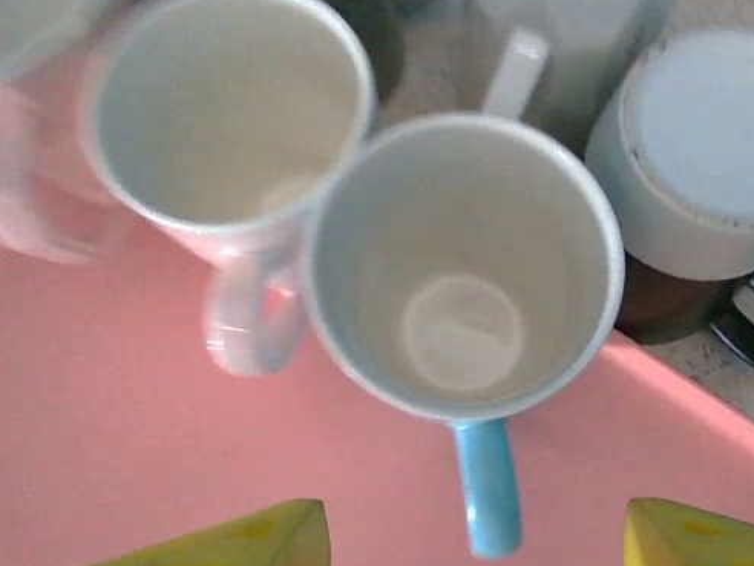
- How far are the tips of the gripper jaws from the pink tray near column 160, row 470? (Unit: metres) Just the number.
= 0.195
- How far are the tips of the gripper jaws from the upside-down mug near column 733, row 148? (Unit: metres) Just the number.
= 0.133
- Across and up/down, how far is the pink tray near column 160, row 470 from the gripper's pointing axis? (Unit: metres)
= 0.125 to the left and 0.093 down
